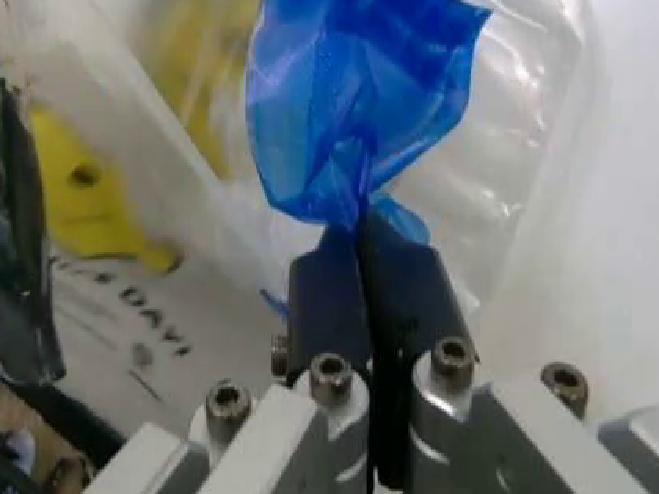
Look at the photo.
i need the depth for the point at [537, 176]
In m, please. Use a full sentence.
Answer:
The range from the camera to the point at [537, 176] is 0.311m.
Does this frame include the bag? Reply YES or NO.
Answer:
YES
